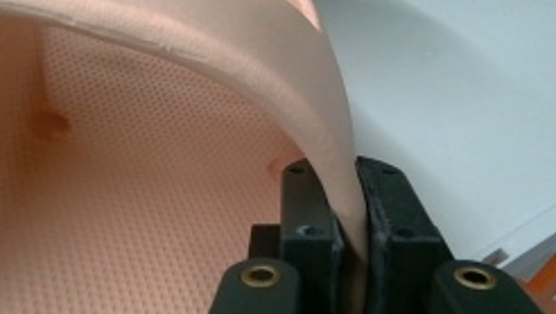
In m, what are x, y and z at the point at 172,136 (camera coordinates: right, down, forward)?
(-0.036, -0.007, 0.168)

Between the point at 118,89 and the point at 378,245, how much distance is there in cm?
11.9

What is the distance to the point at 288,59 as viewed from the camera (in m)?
0.087

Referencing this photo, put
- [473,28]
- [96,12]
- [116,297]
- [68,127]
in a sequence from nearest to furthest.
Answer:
[96,12] → [116,297] → [68,127] → [473,28]

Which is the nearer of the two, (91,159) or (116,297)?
(116,297)

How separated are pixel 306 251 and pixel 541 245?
143mm

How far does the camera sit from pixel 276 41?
0.287ft

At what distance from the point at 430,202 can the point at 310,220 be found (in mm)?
133

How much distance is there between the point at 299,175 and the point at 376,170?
0.016m

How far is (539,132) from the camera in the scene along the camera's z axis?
0.723 feet

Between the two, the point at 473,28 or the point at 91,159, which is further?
the point at 473,28

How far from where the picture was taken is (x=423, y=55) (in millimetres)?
272

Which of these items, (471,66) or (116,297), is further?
(471,66)

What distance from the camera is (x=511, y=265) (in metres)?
0.178

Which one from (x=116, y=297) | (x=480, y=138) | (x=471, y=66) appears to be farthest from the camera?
(x=471, y=66)

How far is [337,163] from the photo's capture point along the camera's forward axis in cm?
8.6

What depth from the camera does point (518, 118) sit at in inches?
8.99

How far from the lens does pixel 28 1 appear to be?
0.073m

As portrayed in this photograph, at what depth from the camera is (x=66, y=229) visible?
150mm

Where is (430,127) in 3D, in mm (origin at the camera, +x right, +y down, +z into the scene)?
(72, -14, 230)

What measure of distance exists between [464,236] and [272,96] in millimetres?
133

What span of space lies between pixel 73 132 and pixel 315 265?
0.121m

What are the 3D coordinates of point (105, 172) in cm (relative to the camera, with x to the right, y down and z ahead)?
(-5.7, 0.5, 16.5)
